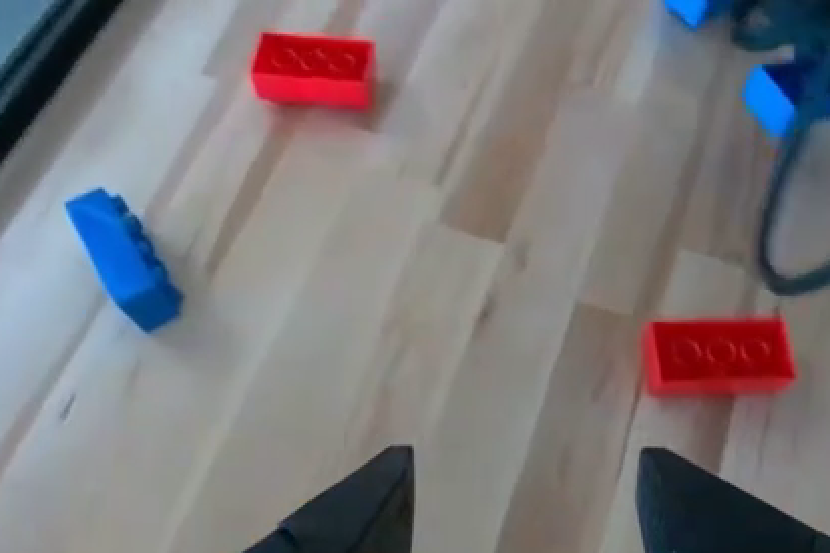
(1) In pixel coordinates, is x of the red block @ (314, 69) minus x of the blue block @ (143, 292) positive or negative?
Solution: positive
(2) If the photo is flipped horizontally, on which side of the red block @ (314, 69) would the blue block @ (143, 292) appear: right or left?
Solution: right
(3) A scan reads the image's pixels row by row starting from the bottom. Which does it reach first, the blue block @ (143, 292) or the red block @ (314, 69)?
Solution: the blue block
